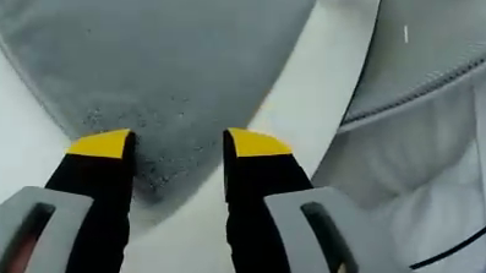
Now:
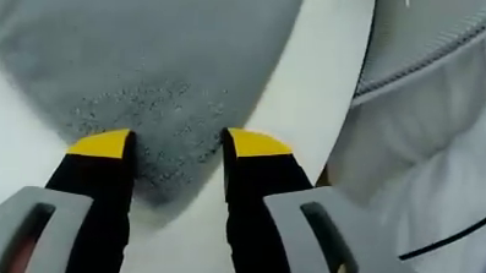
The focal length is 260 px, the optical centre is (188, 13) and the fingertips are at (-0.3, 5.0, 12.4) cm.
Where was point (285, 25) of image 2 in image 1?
[284, 49]
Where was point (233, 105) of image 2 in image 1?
[231, 118]
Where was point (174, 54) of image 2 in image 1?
[179, 65]
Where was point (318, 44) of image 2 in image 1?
[313, 71]
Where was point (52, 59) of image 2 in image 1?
[61, 58]
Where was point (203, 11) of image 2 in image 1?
[209, 29]
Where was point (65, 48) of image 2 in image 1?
[75, 48]
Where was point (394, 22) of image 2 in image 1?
[389, 56]
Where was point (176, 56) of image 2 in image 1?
[181, 68]
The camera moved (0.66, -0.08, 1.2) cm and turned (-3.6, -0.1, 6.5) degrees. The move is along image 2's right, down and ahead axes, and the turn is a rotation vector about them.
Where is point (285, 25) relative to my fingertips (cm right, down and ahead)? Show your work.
Match in image 1: (284, 49)
Lens distortion: small
Without the rotation = (284, 49) rotated by (3.6, 0.1, -6.5) degrees = (287, 21)
Shift in y = 21 - 25 = -4 px, too small to triangulate
Estimated depth ≈ 19.7 cm
Right of the camera ≈ 7.7 cm
Down from the camera ≈ 0.9 cm
Offset = (right, down, depth) - fingertips = (7.7, 0.9, 19.7) - (-0.3, 5.0, 12.4) = (8.0, -4.1, 7.3) cm
Between the fingers? no
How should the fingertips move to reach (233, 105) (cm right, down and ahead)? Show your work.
Match in image 1: (231, 118)
Lens distortion: too large to triangulate
Estimated depth ≈ 14.1 cm
Right of the camera ≈ 2.5 cm
Down from the camera ≈ 5.3 cm
Offset = (right, down, depth) - fingertips = (2.5, 5.3, 14.1) - (-0.3, 5.0, 12.4) = (2.8, 0.3, 1.7) cm
Between the fingers? no
